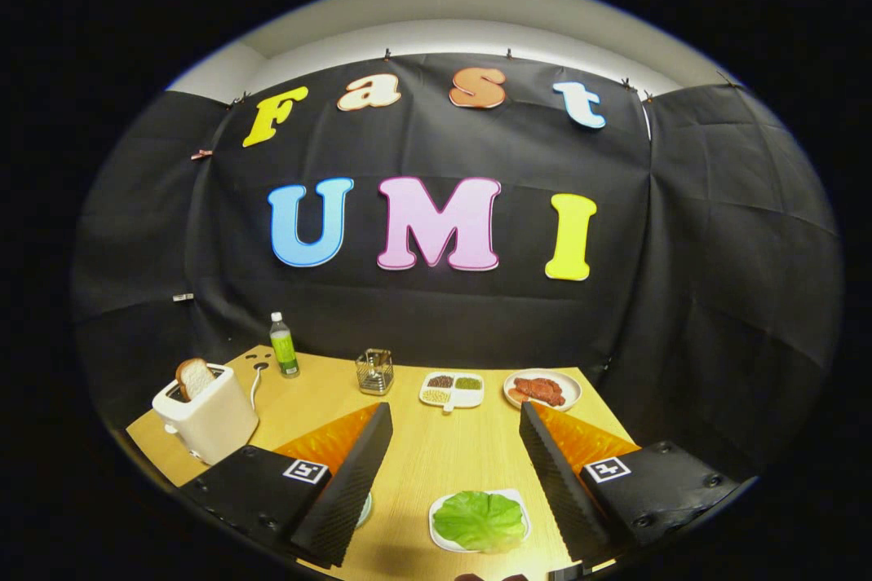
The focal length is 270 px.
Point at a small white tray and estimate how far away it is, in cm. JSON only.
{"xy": [463, 398], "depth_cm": 59.0}
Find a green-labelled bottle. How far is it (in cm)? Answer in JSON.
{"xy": [278, 331], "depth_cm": 62.4}
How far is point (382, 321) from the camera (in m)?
0.82
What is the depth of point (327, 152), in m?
0.70
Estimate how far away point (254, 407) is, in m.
0.47
